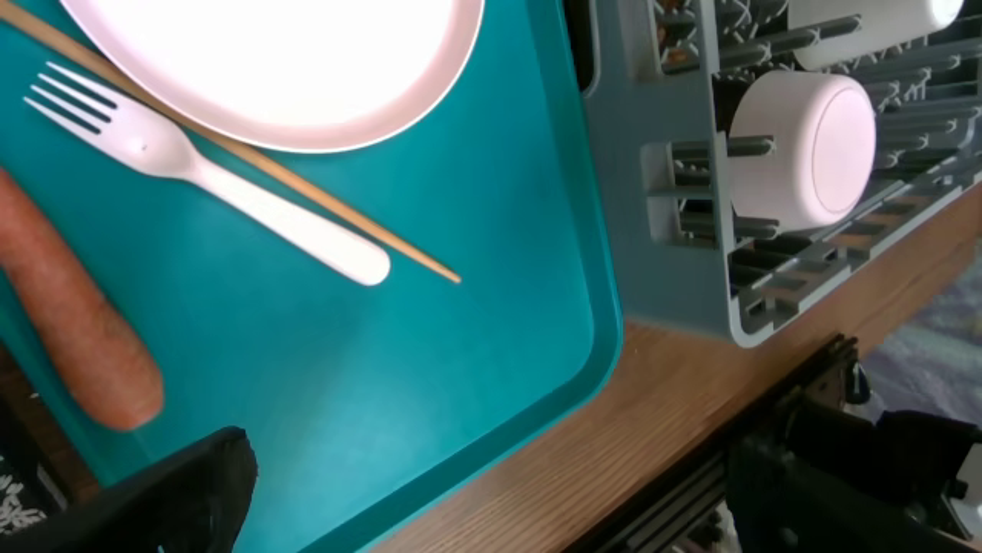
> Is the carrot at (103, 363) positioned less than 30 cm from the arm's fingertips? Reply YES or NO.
YES
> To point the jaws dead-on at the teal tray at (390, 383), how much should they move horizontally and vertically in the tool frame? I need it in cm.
left: 5.9 cm and down: 11.1 cm
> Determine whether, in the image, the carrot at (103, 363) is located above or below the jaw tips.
above
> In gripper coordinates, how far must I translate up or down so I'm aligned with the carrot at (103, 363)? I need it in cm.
down: 4.5 cm
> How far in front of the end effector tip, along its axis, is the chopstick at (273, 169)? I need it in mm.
~163 mm
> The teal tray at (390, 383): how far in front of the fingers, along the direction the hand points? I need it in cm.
~16.3 cm
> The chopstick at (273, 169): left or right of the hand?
left
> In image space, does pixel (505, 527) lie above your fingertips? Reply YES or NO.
NO
